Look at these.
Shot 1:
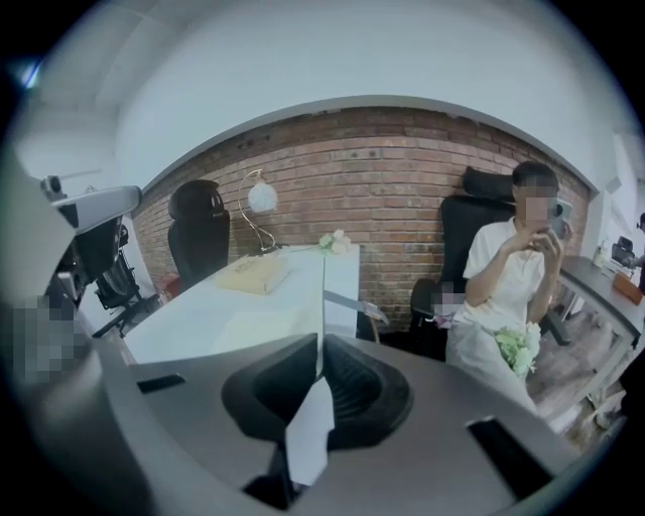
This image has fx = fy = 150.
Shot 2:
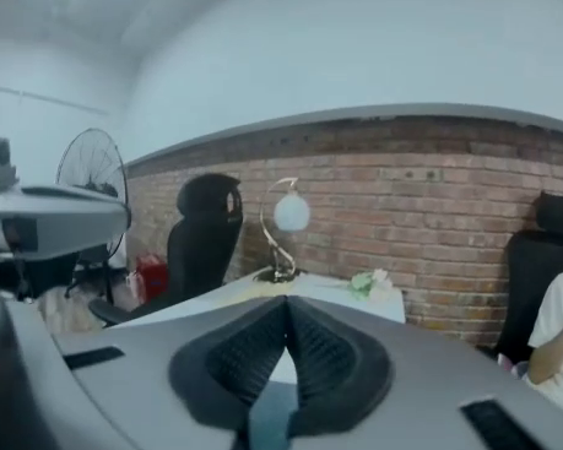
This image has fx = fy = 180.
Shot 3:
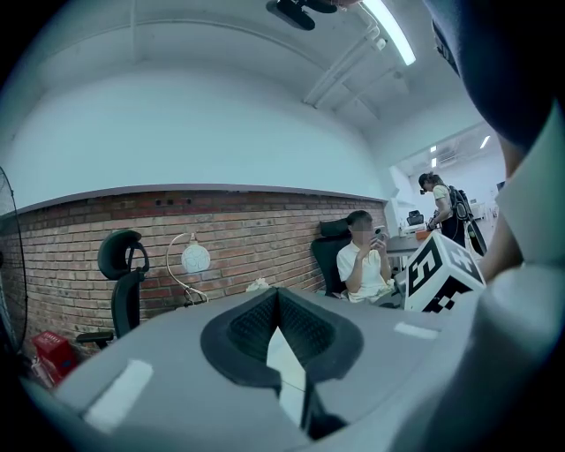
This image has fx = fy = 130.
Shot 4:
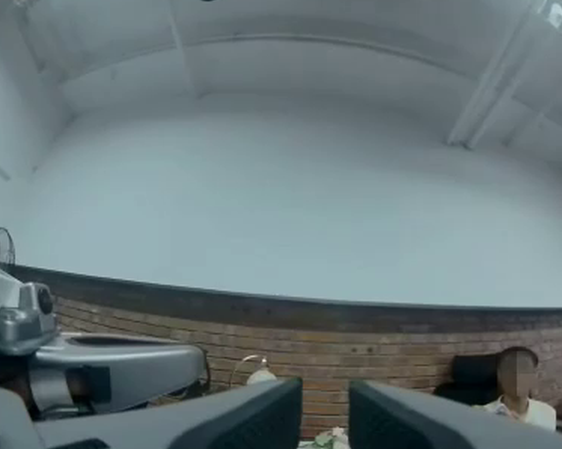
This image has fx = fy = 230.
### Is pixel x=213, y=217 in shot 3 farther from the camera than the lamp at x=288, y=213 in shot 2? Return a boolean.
True

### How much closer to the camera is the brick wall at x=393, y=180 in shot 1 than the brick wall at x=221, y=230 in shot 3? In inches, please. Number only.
6.2

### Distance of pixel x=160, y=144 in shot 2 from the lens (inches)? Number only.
49.8

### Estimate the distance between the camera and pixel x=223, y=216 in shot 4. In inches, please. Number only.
51.5

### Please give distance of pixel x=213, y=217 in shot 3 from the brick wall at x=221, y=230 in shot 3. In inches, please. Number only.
4.0

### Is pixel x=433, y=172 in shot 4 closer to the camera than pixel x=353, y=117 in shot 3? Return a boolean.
True

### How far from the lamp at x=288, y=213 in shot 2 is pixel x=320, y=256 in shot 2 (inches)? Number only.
11.9

